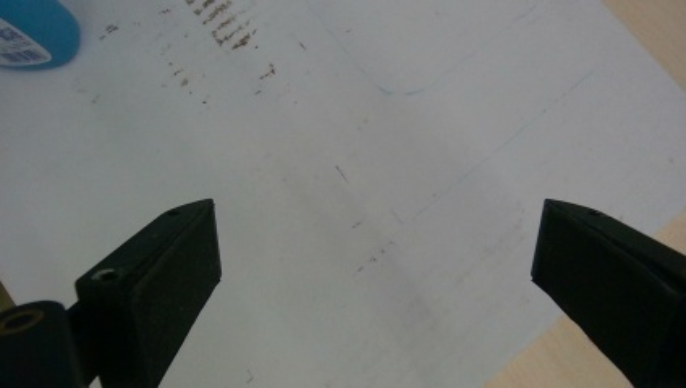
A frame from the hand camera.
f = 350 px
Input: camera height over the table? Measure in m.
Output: About 0.258m
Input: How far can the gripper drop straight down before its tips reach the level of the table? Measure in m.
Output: About 0.147m
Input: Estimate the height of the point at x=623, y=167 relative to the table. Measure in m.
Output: About 0.000m
